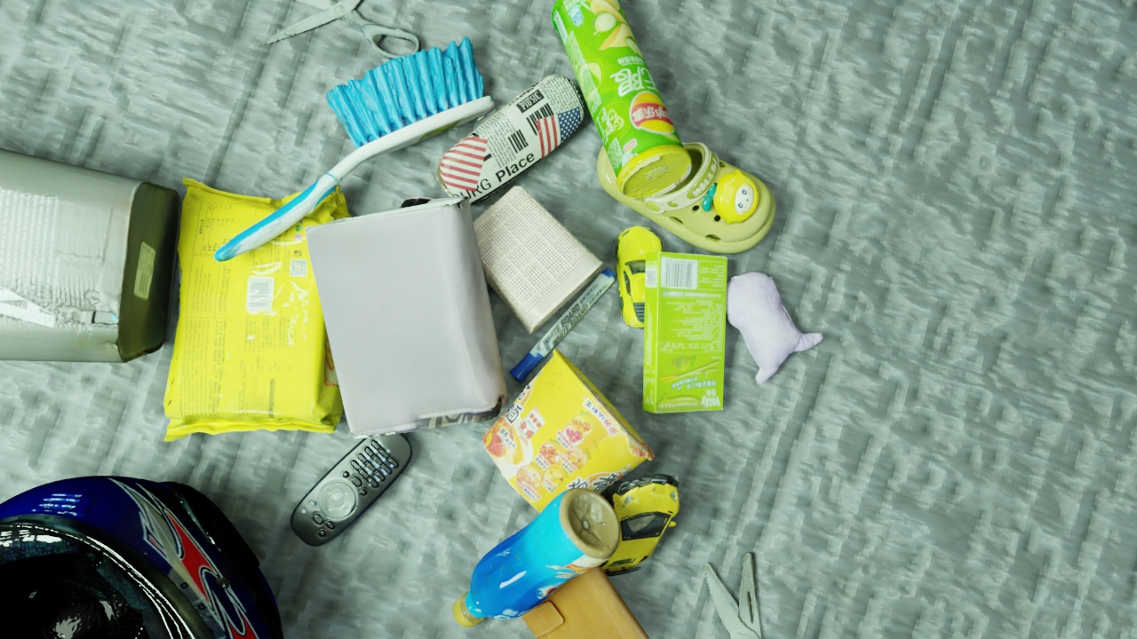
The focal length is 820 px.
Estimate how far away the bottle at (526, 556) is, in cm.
72.1
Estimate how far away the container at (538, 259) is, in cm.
78.5
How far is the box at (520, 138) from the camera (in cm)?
79.4
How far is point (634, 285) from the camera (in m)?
0.81
